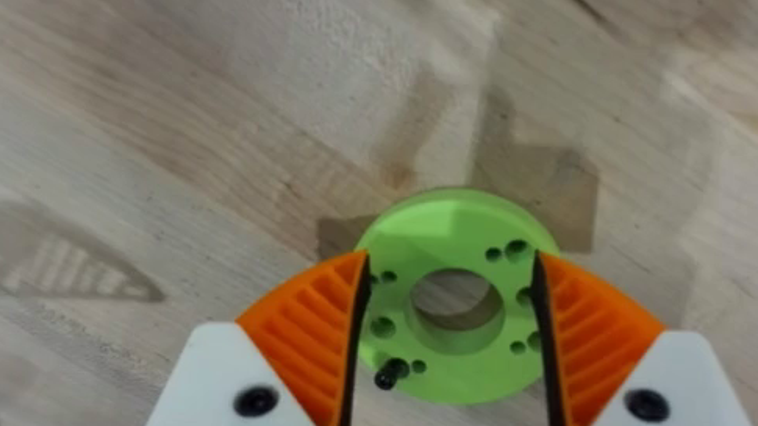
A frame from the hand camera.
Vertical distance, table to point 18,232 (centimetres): 0.0
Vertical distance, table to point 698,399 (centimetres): 13.6
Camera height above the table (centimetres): 21.8
